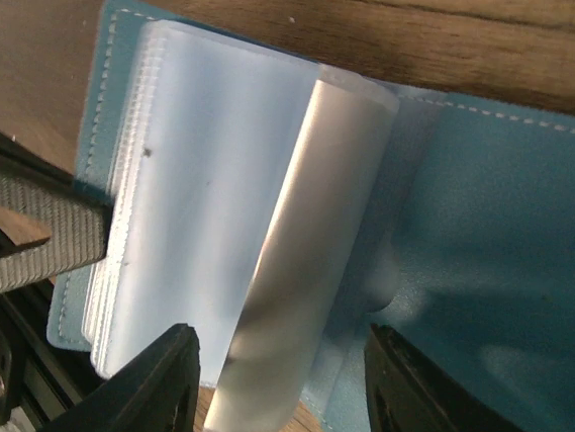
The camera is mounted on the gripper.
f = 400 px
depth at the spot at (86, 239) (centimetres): 10.6
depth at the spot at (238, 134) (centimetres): 9.5
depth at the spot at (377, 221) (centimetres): 11.5
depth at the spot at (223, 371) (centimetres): 10.5
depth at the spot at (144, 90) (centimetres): 9.1
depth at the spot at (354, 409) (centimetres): 12.5
